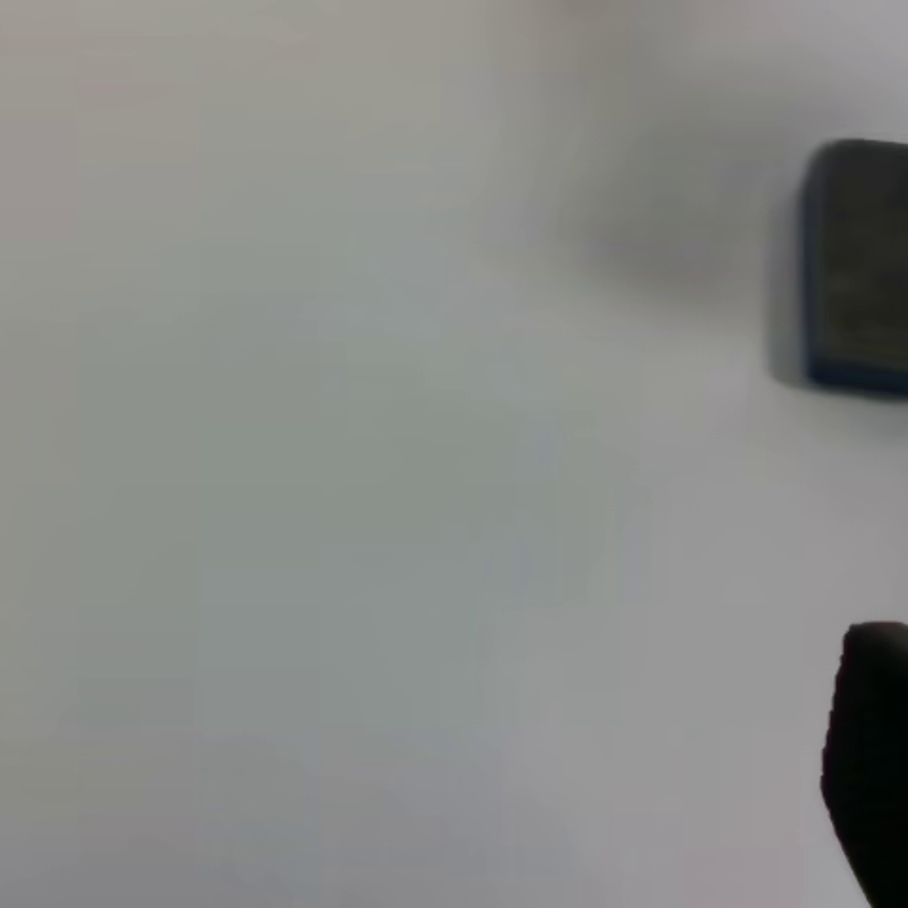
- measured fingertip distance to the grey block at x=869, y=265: 38.9 centimeters
